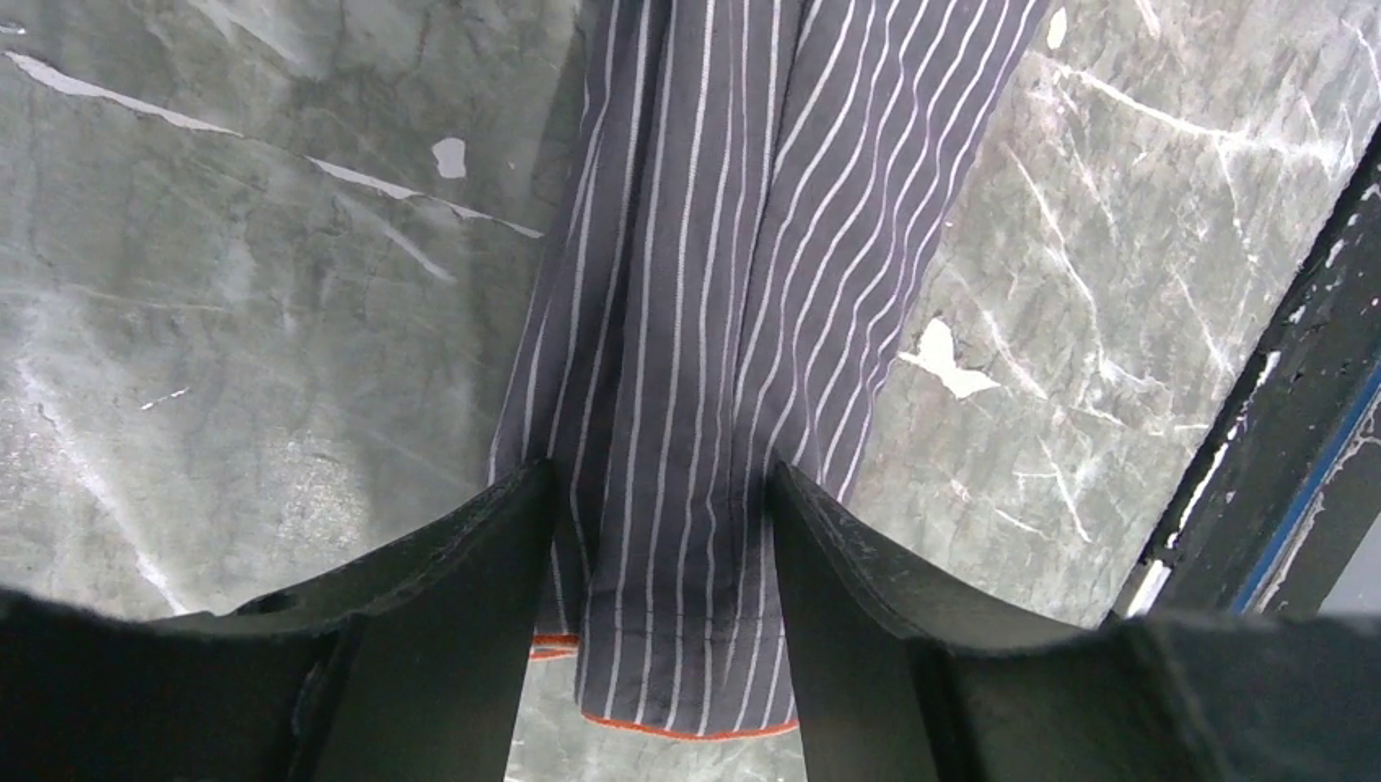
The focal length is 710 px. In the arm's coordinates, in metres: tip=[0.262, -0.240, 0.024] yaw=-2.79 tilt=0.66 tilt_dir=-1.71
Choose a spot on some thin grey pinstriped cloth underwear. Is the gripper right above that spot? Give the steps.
Thin grey pinstriped cloth underwear: at (784, 121)
Where the gripper would land: (659, 477)
Offset right in the image ≈ 0.025 m
Offset up in the image ≈ 0.071 m
Image right, in the arm's axes = (cos(yaw), sin(yaw)) = (cos(-2.79), sin(-2.79)) = (-0.939, -0.344)
Image up, in the arm's axes = (-sin(yaw), cos(yaw)) = (0.344, -0.939)
Move = offset right × image right + offset up × image up = 0.025 × (-0.939, -0.344) + 0.071 × (0.344, -0.939) = (0.001, -0.075) m
Goal = tip + move = (0.262, -0.240) + (0.001, -0.075) = (0.263, -0.315) m
Length of the move = √(0.001² + (-0.075)²) = 0.075 m
Lined up (within 0.02 m)? 0.075 ≥ 0.02, so no
